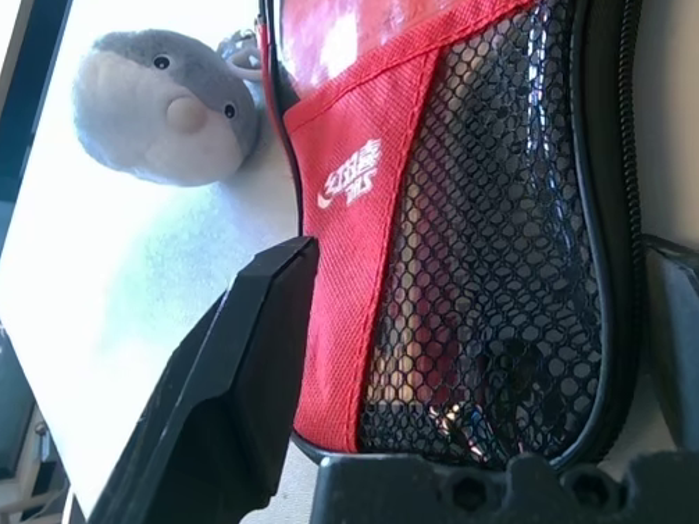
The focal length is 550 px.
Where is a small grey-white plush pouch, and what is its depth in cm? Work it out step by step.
Location: (164, 104)
Opposite edges: (144, 178), (188, 36)
Span in the image = √((188 - 144)² + (178 - 36)²) = 149 px
True span ≈ 6.5 cm
Distance from the camera = focal length · true span / span in the image = 550 · 6.5 / 149 = 24.0 cm
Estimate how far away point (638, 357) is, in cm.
12.1
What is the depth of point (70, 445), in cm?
36.7
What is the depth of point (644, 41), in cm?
14.5
